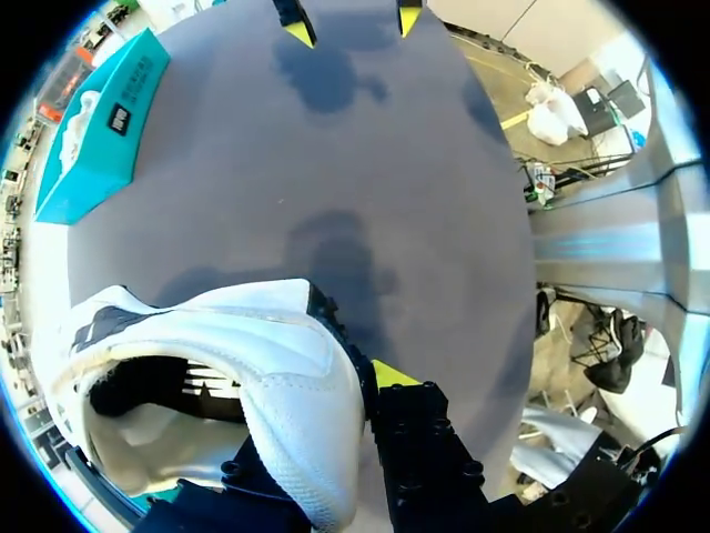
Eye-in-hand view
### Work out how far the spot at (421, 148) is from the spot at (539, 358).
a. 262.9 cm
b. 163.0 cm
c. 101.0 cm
b. 163.0 cm

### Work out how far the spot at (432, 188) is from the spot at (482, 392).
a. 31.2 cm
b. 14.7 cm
a. 31.2 cm

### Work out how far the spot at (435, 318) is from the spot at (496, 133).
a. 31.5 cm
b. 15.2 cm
a. 31.5 cm

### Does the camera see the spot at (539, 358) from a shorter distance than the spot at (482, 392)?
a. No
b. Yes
a. No

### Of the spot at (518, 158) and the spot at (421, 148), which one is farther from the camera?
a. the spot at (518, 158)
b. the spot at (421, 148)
a. the spot at (518, 158)

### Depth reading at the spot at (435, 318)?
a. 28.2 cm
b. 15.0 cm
a. 28.2 cm

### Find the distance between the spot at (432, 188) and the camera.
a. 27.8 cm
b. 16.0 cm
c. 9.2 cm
a. 27.8 cm

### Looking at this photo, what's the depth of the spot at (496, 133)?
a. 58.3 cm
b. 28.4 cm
b. 28.4 cm

